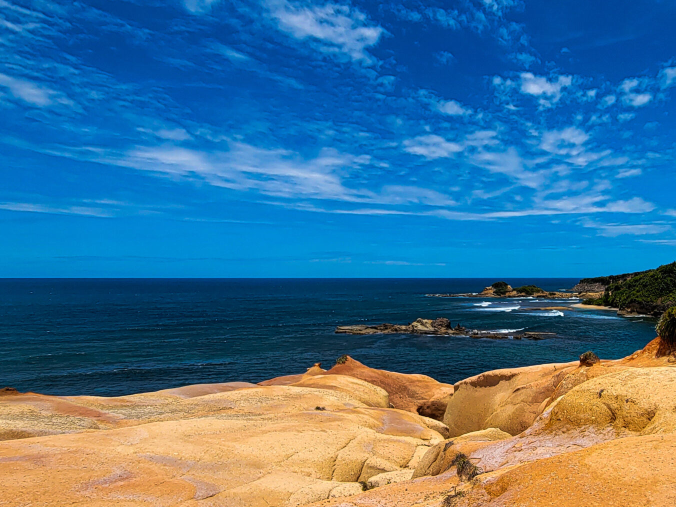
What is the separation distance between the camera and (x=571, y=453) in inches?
281

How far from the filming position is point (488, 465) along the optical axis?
29.5 feet

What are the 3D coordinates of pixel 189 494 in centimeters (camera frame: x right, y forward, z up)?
(-311, 1152, -551)

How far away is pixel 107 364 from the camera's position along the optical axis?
169 ft

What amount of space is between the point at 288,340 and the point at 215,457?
49.9m

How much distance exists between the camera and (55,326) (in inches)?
3104

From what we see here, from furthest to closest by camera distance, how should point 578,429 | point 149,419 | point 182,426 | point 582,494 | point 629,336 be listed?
1. point 629,336
2. point 149,419
3. point 182,426
4. point 578,429
5. point 582,494

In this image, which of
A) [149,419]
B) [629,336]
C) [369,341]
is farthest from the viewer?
[369,341]

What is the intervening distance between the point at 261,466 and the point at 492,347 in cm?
4191

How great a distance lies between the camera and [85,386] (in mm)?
43270

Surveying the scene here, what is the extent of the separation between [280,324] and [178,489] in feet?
223

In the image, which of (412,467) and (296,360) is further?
(296,360)

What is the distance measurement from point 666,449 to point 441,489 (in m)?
4.15

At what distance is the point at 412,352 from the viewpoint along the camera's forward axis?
5169 cm

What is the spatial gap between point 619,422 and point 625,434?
0.46m

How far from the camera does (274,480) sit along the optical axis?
12.5 m

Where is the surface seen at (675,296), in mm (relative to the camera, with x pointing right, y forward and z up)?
(50901, 63158, -6518)

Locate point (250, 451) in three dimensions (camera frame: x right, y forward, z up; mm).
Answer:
(-2333, 14767, -5929)

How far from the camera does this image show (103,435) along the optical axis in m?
15.6

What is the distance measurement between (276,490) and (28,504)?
4611mm

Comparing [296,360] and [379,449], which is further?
[296,360]

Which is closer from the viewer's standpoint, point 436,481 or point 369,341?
point 436,481

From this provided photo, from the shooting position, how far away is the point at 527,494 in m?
6.31
